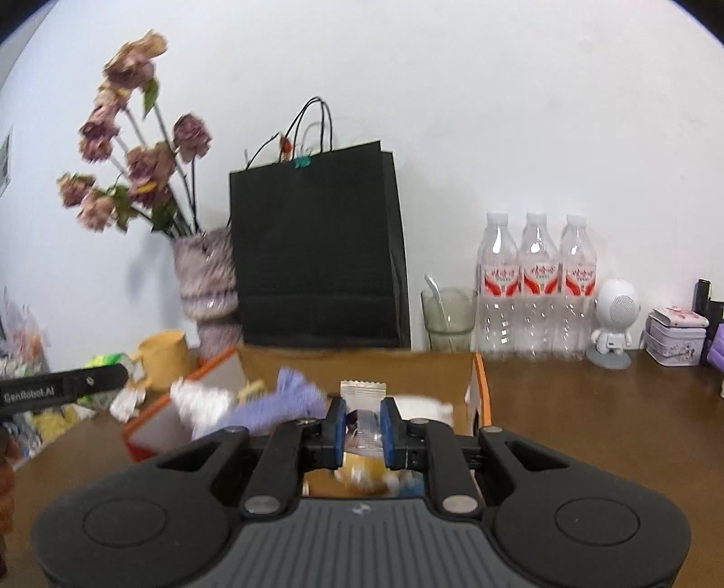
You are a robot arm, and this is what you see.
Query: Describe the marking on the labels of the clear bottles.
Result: The labels have red and white designs with red lettering.
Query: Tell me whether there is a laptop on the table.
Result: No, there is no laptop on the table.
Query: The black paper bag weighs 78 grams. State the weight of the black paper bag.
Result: 78 grams
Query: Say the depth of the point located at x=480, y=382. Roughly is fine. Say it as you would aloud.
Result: Thirty-one centimetres.
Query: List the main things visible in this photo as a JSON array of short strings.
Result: ["vase with dried flowers", "black paper bag", "glass cup", "plastic bottles", "white astronaut-like figure", "open box with items inside", "yellow mug", "small tin", "brown table", "black gripper"]
